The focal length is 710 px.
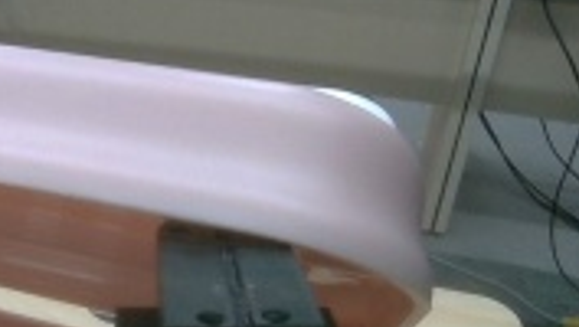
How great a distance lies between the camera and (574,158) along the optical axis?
6.777 feet

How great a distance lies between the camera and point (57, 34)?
5.587 feet

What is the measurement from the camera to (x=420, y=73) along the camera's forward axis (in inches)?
63.34

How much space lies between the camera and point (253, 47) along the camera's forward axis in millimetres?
1642

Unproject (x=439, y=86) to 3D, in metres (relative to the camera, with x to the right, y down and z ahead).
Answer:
(0.307, -0.159, 1.611)

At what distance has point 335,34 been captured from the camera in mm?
1603

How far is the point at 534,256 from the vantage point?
1669 millimetres

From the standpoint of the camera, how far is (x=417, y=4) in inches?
60.97

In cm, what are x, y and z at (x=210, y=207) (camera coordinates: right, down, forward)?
(-1.0, 0.6, 9.2)

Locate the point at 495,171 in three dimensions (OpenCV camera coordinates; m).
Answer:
(0.522, 0.026, 1.989)

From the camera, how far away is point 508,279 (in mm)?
1583

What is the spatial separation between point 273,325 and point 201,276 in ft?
0.05

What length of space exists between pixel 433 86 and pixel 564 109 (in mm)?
252

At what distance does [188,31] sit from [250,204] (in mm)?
1600

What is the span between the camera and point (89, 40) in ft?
5.58

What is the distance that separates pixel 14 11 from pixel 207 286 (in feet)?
5.85
